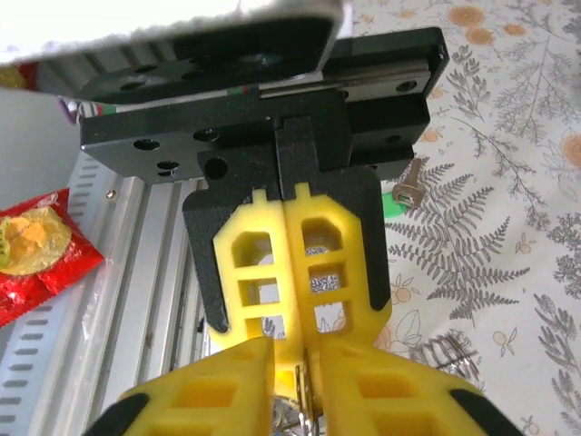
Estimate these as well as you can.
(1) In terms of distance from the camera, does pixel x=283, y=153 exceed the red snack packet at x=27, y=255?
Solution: nope
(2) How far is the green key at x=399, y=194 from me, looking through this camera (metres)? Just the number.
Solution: 0.295
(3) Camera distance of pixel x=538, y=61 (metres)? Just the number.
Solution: 0.360
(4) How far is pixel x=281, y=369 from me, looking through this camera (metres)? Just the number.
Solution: 0.096
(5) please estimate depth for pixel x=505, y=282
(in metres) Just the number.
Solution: 0.253
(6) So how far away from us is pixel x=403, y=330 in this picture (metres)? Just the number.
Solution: 0.244
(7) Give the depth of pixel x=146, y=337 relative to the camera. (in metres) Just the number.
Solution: 0.263
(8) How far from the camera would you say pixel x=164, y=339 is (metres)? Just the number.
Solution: 0.259
